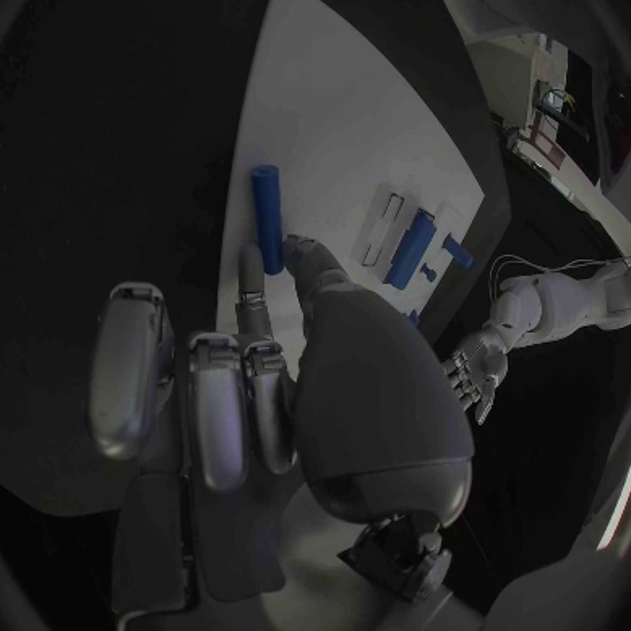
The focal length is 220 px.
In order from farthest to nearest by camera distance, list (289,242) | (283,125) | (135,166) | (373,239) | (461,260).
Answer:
(461,260) → (373,239) → (289,242) → (283,125) → (135,166)

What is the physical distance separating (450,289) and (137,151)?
0.56 m

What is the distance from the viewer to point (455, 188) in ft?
0.74

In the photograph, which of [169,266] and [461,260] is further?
[461,260]

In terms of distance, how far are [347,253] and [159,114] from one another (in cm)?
16.0

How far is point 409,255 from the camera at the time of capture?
0.621 ft

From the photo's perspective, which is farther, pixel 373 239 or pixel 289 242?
pixel 373 239

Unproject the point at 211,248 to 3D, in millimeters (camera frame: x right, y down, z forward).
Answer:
(-62, -32, 119)

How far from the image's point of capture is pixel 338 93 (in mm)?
103

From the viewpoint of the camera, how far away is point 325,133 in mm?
115

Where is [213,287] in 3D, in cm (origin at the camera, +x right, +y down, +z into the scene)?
(-6.8, -1.5, 13.5)

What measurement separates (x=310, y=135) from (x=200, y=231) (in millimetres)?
78

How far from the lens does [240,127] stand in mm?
89

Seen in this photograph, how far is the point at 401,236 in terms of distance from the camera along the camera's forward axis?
0.19 metres

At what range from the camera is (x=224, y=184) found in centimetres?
10.3

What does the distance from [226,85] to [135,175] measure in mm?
56

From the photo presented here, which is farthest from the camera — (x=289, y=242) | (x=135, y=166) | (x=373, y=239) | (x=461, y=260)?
(x=461, y=260)

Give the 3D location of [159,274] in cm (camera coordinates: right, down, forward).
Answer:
(-9.3, -1.9, 10.9)

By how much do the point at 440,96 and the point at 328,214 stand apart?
0.14 meters

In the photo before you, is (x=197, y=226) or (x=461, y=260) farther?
(x=461, y=260)

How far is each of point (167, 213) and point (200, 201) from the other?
0.02 m

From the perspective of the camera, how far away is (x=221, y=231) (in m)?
0.12

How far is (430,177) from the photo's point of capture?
0.19 meters
